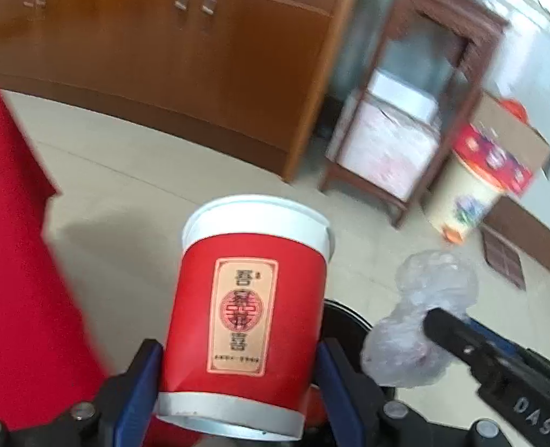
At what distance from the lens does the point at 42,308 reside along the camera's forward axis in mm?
149

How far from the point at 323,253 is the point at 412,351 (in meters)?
0.089

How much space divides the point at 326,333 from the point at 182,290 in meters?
0.440

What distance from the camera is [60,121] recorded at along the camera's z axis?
106.2 centimetres

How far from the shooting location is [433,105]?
3.160 ft

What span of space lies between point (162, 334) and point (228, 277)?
1.924ft

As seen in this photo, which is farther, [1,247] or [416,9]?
[416,9]

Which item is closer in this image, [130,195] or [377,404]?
[377,404]

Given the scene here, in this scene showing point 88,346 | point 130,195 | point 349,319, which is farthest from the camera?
point 130,195

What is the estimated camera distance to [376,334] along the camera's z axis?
166 millimetres

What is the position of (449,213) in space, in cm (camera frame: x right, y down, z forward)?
(65.1, -5.4, 111.0)

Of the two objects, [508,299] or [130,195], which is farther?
[508,299]

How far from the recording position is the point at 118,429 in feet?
0.203

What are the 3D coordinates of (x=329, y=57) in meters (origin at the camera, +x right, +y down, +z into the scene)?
(0.154, -0.448, 0.799)

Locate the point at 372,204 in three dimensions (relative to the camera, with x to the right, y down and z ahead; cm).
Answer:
(34.7, -7.2, 113.9)

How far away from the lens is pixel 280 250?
0.371ft

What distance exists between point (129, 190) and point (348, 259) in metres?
0.655

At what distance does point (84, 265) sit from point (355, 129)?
836 mm

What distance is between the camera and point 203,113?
1030 mm

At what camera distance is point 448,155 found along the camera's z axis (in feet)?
3.770

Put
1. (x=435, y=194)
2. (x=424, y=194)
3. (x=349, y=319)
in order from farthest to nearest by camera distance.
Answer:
1. (x=424, y=194)
2. (x=435, y=194)
3. (x=349, y=319)

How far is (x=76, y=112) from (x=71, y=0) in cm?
48.2

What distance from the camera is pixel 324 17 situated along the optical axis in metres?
0.734
